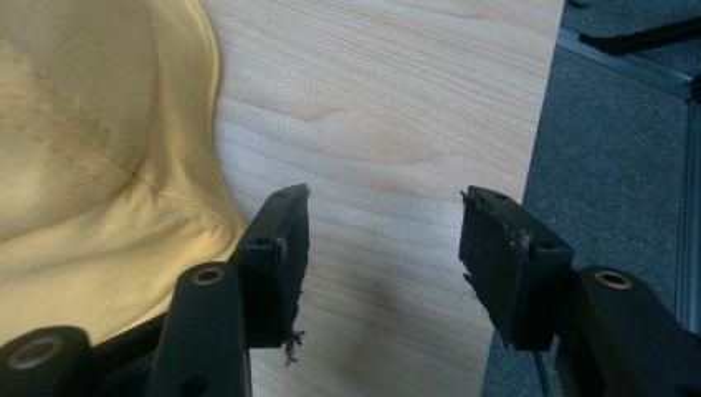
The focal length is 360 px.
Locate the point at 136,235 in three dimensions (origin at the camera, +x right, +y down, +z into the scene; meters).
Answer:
(-0.061, 0.011, 0.101)

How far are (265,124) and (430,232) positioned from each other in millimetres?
86

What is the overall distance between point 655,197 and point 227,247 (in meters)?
1.105

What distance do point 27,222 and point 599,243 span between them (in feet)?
3.232

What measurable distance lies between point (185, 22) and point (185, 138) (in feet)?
0.253

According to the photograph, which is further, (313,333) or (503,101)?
(503,101)

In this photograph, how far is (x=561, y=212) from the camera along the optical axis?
83.9 cm

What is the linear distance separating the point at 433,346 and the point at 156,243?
10.0cm

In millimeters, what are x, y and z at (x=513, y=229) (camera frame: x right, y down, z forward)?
(35, 7, 78)

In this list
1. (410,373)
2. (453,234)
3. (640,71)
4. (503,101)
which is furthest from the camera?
(640,71)

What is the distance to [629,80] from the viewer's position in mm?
1025

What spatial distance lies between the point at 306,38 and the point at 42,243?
14.3cm

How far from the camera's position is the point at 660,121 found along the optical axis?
977mm

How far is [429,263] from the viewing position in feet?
0.471

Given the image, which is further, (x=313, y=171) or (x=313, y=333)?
(x=313, y=171)

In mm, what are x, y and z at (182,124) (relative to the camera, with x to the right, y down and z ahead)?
(-56, -24, 119)

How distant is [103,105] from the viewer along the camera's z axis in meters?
0.087

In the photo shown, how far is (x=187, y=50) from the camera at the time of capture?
0.478 ft

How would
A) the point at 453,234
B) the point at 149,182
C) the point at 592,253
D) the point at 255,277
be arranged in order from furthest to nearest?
the point at 592,253
the point at 453,234
the point at 149,182
the point at 255,277

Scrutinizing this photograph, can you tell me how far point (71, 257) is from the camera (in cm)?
9.8

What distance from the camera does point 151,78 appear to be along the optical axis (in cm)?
10.6

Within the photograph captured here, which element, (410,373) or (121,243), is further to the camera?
(410,373)

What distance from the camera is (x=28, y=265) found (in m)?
0.095
